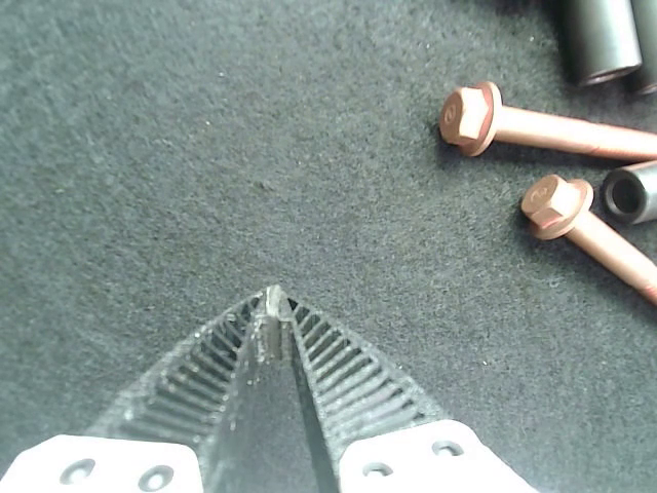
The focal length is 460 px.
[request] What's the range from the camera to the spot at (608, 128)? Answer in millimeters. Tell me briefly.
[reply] 177 mm or so.
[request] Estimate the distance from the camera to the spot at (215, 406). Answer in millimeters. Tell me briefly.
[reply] I'd say 92 mm.
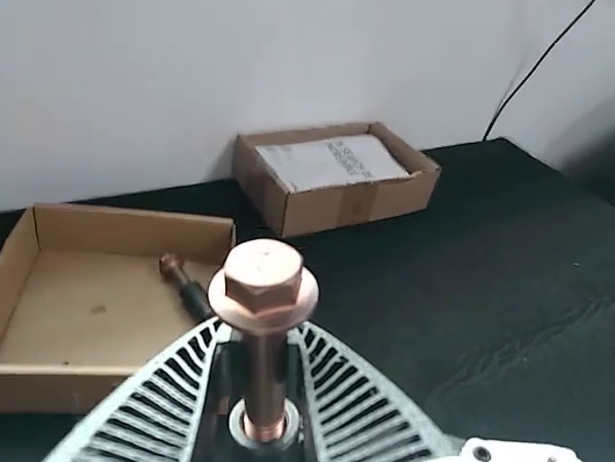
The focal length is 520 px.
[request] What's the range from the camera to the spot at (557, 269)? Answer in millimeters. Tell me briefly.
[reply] 562 mm or so.
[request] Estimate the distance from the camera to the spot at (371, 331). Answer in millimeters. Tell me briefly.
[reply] I'd say 453 mm.
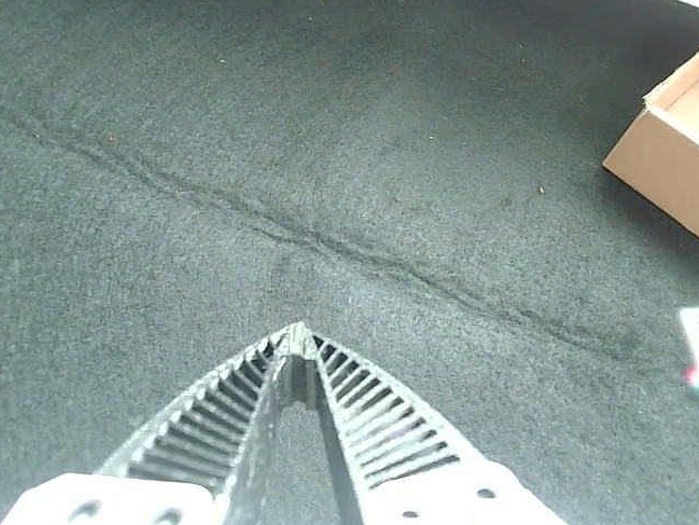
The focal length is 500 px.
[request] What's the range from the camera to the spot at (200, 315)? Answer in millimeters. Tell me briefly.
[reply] 215 mm or so.
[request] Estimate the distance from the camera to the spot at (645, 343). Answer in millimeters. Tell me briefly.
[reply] I'd say 213 mm.
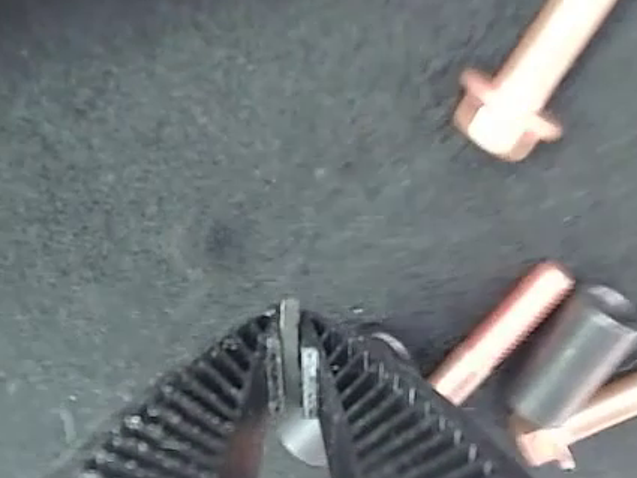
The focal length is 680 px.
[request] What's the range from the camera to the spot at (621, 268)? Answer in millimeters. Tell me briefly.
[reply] 158 mm or so.
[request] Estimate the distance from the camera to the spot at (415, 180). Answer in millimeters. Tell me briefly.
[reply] I'd say 152 mm.
